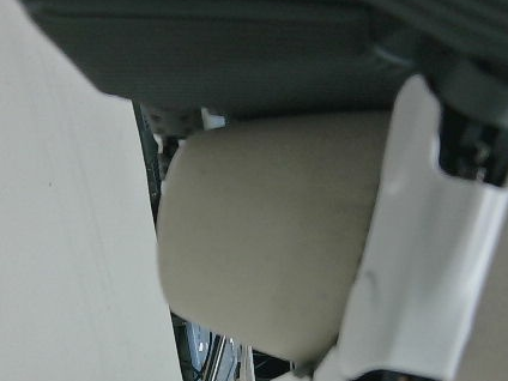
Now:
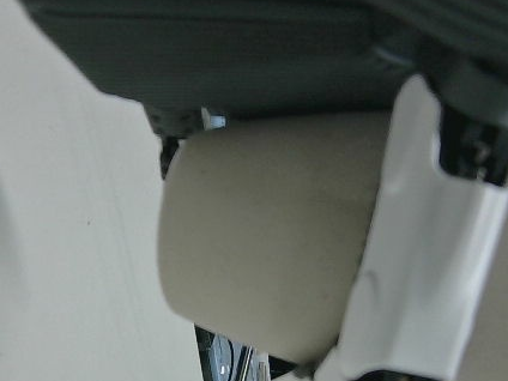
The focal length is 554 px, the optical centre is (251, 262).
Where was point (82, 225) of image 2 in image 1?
[42, 186]
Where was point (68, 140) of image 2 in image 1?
[27, 97]
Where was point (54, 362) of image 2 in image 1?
[13, 323]
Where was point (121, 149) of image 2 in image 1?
[86, 111]
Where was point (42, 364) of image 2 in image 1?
out of view
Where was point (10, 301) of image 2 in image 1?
out of view
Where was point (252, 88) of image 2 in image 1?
on the gripper
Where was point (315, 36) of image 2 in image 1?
on the gripper
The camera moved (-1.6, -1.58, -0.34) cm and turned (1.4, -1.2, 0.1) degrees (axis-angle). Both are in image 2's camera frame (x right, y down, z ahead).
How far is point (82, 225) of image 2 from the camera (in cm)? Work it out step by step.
Same point in image 1: (42, 186)
Lens distortion: small
Without the rotation = (42, 186) rotated by (-1.4, 1.2, -0.1) degrees = (56, 201)
Disparity in x = 56 - 82 = -26 px
Pixels from centre = 56 - 251 = -195 px
Depth = (focal length * move right - pixels from centre * move ahead) / disparity = (554 * (-1.6) - (-195) * (-0.34)) / (-26) = (-886.4 - 66.3) / (-26) = -952.7 / (-26) = 36.6 cm
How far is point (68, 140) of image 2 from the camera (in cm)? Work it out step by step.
Same point in image 1: (27, 97)
Lens distortion: small
Without the rotation = (27, 97) rotated by (-1.4, 1.2, -0.1) degrees = (42, 113)
Disparity in y = 113 - 140 = -27 px
Pixels from centre = 113 - 262 = -149 px
Depth = (focal length * move down - pixels from centre * move ahead) / disparity = (554 * (-1.58) - (-149) * (-0.34)) / (-27) = (-875.32 - 50.66) / (-27) = -925.98 / (-27) = 34.3 cm
